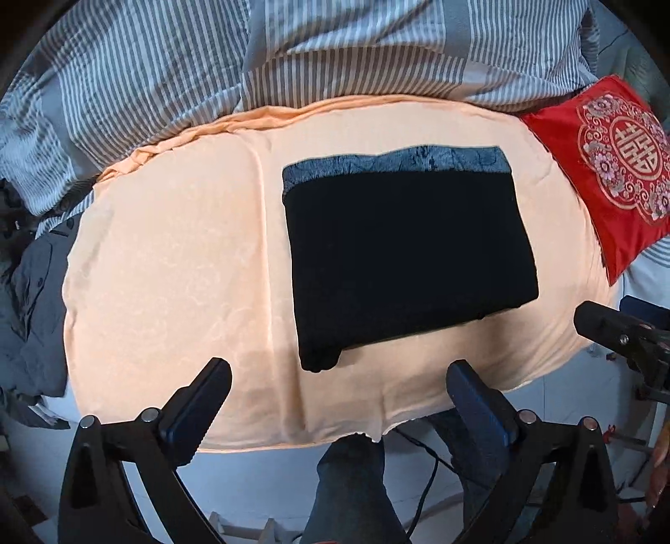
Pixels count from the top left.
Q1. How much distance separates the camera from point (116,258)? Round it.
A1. Looks like 12 in.

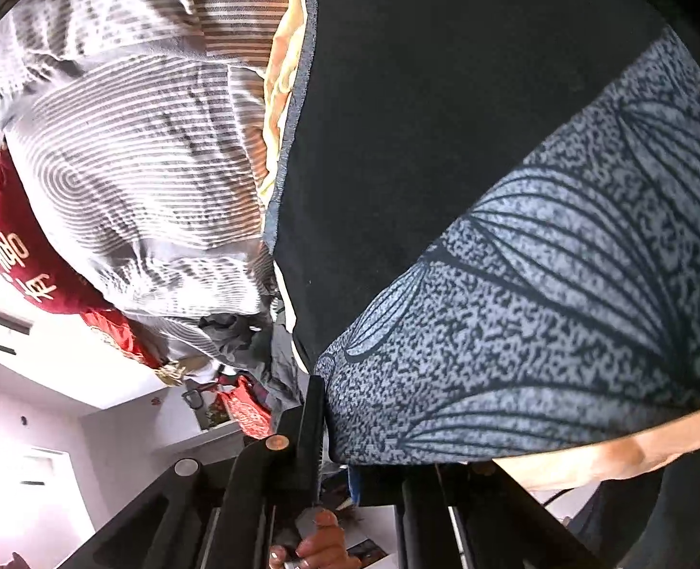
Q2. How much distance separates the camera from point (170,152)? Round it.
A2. Looks like 13 in.

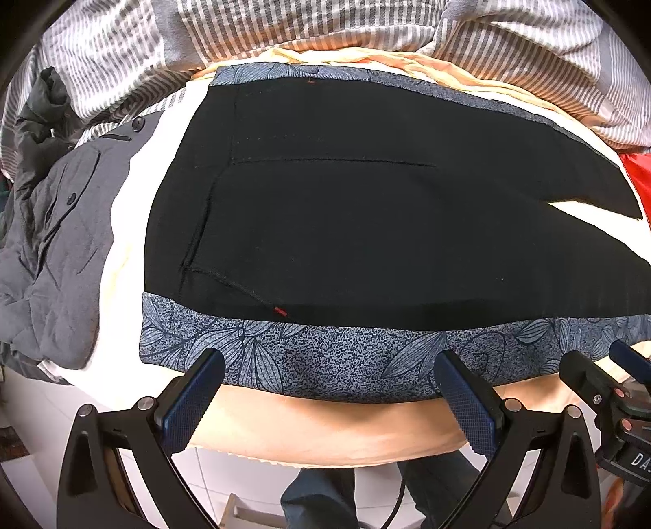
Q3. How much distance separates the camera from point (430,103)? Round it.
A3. Looks like 10 in.

